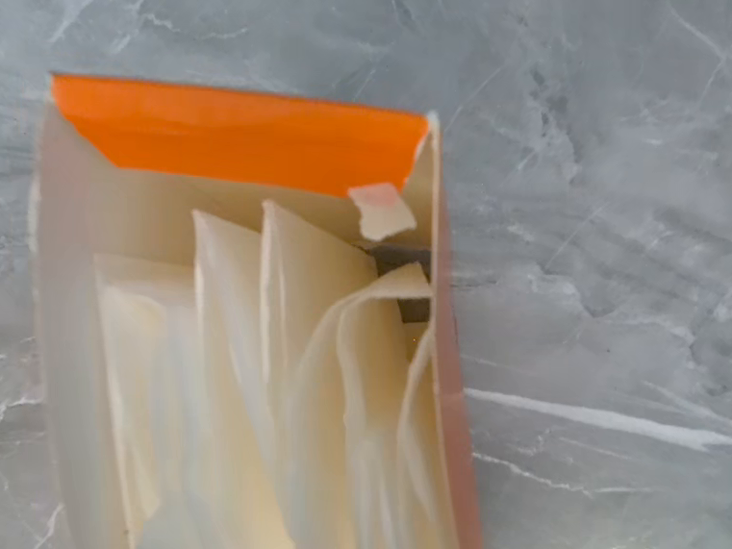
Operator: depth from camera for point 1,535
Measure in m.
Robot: Approximately 0.209 metres.
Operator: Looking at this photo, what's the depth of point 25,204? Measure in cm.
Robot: Approximately 22.1 centimetres.
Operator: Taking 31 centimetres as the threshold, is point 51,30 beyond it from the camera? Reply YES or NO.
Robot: NO.
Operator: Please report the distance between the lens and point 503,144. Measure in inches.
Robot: Approximately 8.4 inches.
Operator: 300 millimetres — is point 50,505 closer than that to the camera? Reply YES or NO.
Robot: YES.
